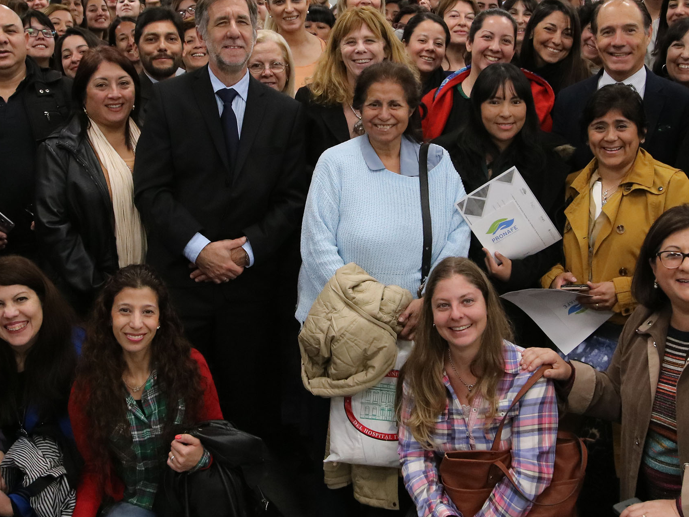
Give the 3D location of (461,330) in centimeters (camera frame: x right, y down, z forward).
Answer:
(34, 21, 271)

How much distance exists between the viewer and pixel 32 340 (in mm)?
3035

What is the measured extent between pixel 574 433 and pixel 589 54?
218 centimetres

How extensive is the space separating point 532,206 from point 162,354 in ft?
4.37

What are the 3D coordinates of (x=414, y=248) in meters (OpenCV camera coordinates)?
(0.24, -0.04, 3.13)

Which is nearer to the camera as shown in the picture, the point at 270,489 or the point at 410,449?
the point at 410,449

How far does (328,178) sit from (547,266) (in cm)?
82

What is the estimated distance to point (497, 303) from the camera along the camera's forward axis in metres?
2.81

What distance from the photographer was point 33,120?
11.9 ft

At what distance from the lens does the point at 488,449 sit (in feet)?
9.12

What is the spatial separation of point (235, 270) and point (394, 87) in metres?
0.86

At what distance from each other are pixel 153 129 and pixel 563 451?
180 cm

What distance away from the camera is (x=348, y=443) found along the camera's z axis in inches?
119

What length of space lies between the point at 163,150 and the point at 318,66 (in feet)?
2.84

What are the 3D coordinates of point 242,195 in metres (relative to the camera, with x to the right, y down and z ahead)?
(-0.37, -0.23, 3.34)

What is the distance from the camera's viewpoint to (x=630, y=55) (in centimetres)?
356

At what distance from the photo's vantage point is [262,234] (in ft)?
10.9

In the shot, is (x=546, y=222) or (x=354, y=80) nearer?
(x=546, y=222)

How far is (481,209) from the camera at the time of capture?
3148 mm

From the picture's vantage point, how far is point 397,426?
295 centimetres
